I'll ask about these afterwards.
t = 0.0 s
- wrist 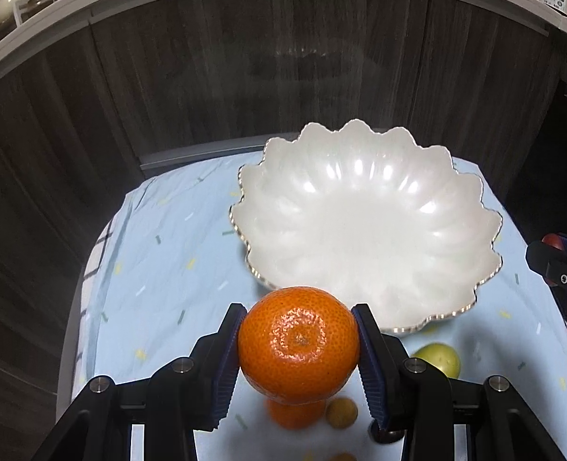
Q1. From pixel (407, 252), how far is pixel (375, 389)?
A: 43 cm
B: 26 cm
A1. B: 26 cm

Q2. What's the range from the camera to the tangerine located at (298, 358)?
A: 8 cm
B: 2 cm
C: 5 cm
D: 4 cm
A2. A: 8 cm

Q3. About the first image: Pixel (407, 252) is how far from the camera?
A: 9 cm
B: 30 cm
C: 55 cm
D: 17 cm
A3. B: 30 cm

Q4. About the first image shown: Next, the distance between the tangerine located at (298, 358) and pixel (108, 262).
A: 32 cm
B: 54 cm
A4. A: 32 cm

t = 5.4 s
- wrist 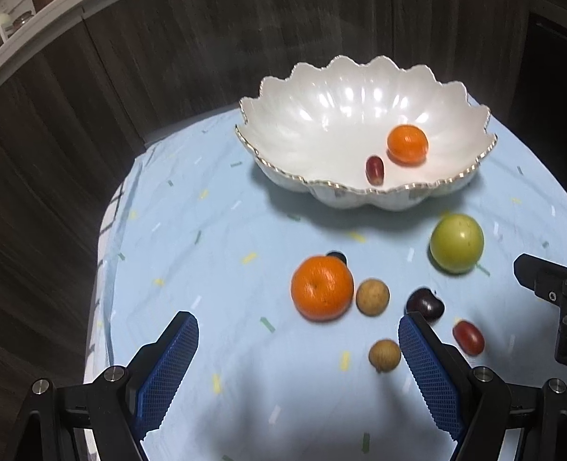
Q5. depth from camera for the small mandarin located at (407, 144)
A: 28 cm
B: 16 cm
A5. A: 28 cm

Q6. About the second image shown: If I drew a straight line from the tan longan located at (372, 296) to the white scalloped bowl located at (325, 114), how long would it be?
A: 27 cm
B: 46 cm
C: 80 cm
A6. A: 27 cm

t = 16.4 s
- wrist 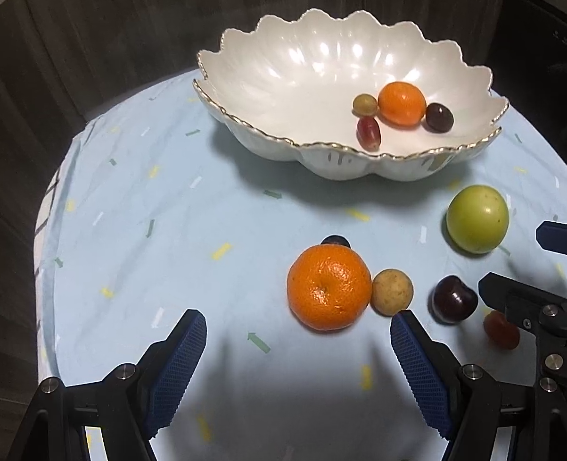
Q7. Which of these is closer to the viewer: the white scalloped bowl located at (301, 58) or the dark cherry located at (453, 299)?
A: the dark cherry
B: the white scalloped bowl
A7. A: the dark cherry

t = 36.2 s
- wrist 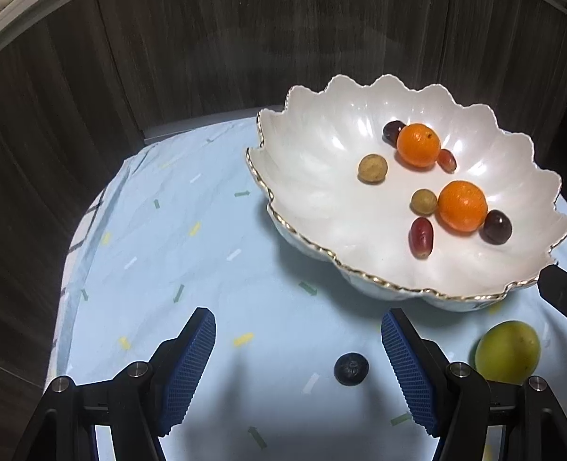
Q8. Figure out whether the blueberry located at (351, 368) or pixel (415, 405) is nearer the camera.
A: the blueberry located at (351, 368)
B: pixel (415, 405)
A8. B: pixel (415, 405)

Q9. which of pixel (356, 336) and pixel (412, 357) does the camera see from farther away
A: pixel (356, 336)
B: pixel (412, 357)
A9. A: pixel (356, 336)

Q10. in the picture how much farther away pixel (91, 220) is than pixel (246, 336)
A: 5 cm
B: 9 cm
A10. B: 9 cm

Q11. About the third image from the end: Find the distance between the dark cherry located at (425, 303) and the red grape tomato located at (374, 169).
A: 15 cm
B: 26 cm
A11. A: 15 cm

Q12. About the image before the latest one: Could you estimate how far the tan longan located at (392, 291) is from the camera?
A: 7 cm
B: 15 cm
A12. B: 15 cm

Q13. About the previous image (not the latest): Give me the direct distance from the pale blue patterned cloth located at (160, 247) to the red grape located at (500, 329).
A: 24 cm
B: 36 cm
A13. A: 24 cm

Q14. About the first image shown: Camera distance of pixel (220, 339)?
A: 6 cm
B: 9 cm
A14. B: 9 cm

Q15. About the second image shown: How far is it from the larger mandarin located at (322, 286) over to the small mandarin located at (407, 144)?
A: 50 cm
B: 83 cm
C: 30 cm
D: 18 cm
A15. D: 18 cm

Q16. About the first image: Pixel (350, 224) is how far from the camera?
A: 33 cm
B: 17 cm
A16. A: 33 cm

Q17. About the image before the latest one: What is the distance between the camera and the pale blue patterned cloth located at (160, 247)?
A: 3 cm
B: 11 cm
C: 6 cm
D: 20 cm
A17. D: 20 cm

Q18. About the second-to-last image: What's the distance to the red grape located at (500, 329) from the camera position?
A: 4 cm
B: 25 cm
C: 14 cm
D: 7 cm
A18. C: 14 cm

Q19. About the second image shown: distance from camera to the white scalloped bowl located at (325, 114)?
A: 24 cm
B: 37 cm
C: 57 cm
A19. B: 37 cm

